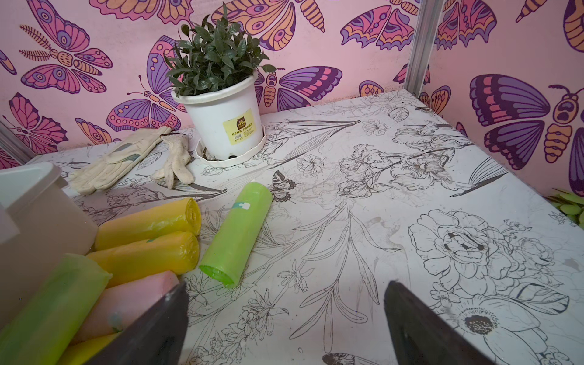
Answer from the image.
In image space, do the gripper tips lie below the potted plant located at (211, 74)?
yes
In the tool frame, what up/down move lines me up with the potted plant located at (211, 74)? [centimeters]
up 8.2cm
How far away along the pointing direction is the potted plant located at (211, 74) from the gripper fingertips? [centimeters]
around 31.2cm
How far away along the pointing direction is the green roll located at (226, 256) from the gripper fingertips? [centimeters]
around 11.3cm
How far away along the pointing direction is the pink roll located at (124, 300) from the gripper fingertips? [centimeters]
around 7.8cm
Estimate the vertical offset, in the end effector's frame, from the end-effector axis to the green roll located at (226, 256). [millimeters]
down 93mm
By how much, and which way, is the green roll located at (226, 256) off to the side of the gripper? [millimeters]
left 72mm
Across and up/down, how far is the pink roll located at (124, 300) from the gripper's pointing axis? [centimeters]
left 17.5cm, then down 11.8cm
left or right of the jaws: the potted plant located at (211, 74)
left
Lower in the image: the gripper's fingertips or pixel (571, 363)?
pixel (571, 363)
